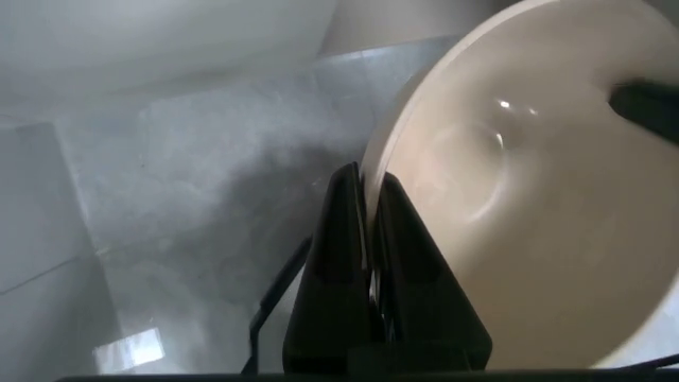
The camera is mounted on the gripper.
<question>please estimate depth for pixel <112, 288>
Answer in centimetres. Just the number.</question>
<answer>62</answer>
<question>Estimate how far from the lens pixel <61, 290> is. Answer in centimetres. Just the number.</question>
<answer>51</answer>
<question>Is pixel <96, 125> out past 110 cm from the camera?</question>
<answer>No.</answer>
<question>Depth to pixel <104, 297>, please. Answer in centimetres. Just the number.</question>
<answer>61</answer>
